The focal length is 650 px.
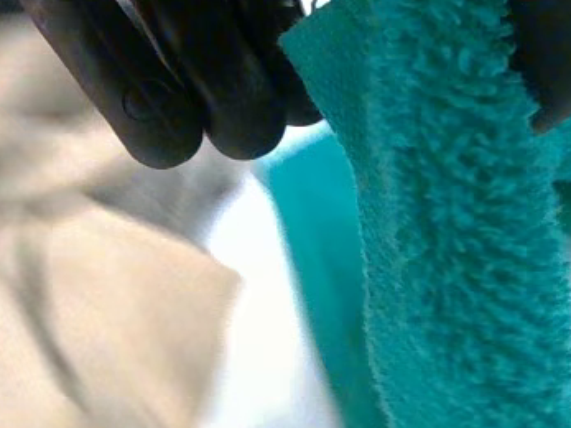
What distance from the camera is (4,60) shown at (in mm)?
295

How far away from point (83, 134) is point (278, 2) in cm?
20.5

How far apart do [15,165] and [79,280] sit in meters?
0.070

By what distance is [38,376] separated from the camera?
20.3 cm

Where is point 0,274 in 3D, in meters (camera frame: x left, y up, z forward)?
(0.095, -0.020, 0.223)

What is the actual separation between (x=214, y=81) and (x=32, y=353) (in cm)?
12.5

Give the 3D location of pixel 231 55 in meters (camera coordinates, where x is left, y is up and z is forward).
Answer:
(0.011, 0.031, 0.126)

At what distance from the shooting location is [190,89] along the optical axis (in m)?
0.127

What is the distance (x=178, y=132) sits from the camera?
0.416 feet

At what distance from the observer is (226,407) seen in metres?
0.221

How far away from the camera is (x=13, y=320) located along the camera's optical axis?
21.1 centimetres

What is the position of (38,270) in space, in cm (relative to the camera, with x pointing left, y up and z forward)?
(9.6, -2.2, 25.9)

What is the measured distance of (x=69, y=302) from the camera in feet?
0.820

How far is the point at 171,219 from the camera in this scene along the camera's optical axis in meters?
0.288

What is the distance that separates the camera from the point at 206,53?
0.409 feet
